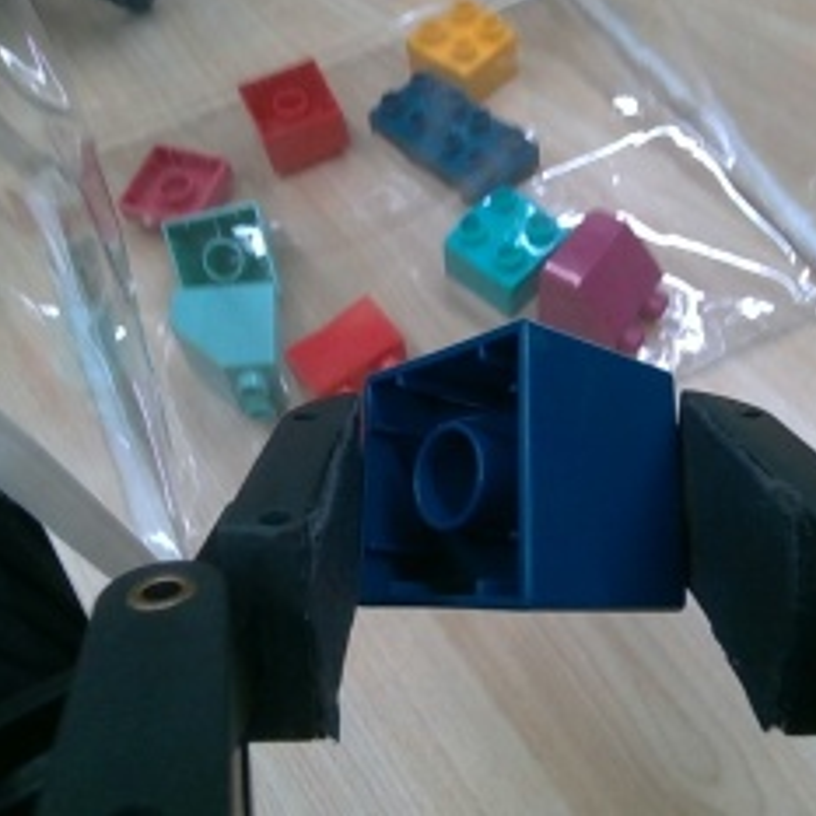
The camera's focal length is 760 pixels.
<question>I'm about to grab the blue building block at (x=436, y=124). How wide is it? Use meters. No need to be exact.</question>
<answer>0.03</answer>
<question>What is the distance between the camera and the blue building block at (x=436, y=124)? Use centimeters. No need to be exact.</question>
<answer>29</answer>
